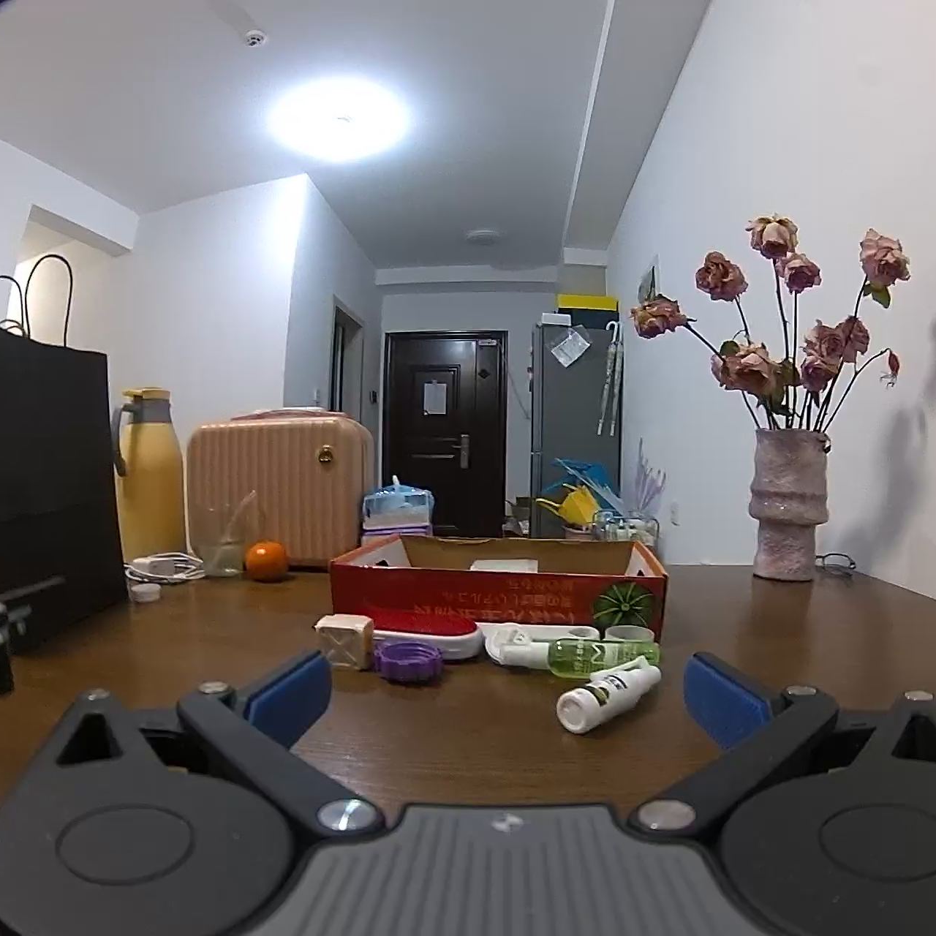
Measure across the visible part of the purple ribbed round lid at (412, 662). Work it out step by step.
True span ≈ 5.3 cm
Edges: (375, 662), (442, 662)
Span in pixels = 442 - 375 = 67 px
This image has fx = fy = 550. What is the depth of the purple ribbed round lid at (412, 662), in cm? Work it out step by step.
Depth = focal length · true span / span in pixels = 550 · 5.3 / 67 = 43.5 cm
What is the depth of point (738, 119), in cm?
117.0
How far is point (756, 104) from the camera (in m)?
1.033
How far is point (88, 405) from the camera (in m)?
0.510
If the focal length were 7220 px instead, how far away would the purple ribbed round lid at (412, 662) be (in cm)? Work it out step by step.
Depth = focal length · true span / span in pixels = 7220 · 5.3 / 67 = 571.1 cm
